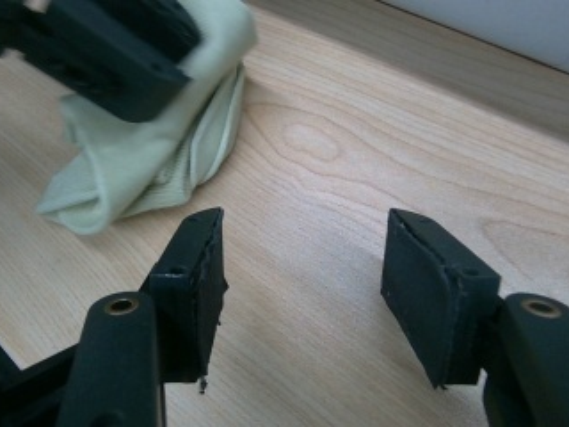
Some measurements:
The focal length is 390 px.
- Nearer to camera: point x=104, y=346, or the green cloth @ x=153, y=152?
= point x=104, y=346
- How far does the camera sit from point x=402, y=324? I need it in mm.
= 91
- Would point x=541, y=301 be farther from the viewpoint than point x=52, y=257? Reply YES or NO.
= NO
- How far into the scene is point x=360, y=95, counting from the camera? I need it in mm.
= 151
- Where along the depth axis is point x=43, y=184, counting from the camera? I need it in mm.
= 165
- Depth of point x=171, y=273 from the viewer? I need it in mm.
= 66
